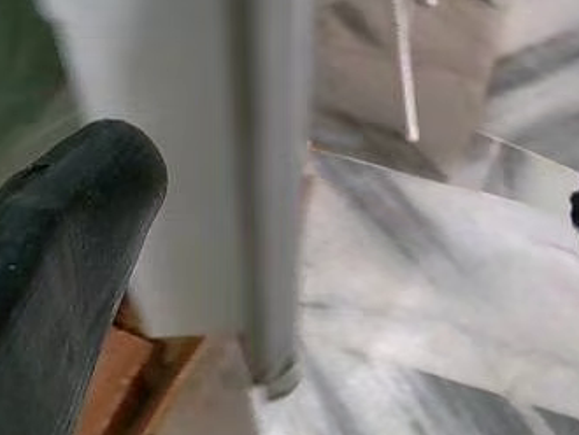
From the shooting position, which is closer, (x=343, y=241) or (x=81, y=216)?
(x=81, y=216)

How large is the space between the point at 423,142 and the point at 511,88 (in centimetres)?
23.1

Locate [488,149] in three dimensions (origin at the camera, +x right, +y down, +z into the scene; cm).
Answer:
(33.2, -11.3, 117.6)

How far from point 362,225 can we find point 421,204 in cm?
10.3

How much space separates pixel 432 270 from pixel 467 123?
31.9cm

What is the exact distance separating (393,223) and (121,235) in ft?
3.282

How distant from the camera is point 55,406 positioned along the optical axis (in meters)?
0.077

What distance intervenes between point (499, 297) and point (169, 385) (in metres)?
0.461

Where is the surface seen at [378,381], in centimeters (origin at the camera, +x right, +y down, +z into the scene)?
(11.3, 20.6, 92.9)

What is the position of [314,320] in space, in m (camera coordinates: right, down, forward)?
(0.035, 0.136, 0.980)

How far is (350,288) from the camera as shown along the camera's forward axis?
100.8cm

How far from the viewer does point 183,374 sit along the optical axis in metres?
0.883

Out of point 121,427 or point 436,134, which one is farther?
point 436,134

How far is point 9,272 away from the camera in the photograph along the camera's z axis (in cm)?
6.6

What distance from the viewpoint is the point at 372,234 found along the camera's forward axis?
1.065 meters

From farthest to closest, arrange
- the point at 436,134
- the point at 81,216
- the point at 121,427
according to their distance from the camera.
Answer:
the point at 436,134 > the point at 121,427 > the point at 81,216

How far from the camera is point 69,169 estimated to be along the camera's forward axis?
0.083 m

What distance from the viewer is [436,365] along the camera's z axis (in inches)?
37.10

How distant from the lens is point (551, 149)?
1.180 m

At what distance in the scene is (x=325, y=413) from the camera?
905mm

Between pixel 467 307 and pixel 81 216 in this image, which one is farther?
pixel 467 307

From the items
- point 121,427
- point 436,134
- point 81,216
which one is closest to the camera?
point 81,216
